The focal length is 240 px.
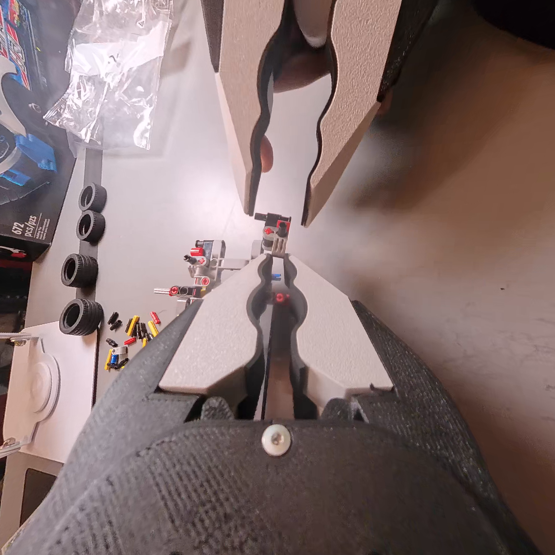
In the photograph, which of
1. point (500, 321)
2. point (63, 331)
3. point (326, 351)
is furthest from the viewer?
point (63, 331)

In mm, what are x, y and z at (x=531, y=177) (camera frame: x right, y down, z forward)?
(145, -57, 135)

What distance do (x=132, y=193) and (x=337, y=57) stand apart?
0.981 ft

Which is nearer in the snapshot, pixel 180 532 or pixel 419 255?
pixel 180 532

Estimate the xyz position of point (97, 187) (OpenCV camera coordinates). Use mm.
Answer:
(-248, -123, 328)

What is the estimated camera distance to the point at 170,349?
7.5 centimetres

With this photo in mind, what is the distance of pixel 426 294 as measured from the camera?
0.148m

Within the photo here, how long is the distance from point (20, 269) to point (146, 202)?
179.8cm

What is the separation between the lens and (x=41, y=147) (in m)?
0.357

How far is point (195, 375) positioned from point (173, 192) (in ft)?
0.852

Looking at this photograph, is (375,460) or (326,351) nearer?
(375,460)

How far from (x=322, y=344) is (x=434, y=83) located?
0.204 m

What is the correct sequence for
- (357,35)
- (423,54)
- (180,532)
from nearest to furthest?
(180,532) < (357,35) < (423,54)

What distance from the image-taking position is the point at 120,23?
316mm

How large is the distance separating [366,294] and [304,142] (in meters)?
0.141

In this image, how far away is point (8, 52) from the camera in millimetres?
315

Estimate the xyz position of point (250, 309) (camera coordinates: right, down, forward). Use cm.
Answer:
(-1.1, 1.2, 9.2)

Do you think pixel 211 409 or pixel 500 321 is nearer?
pixel 211 409

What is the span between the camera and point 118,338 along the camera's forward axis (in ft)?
0.905

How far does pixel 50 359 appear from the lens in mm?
318

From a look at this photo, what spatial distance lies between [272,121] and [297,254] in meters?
0.134

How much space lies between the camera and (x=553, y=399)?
0.385 ft

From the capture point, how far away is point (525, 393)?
0.400ft
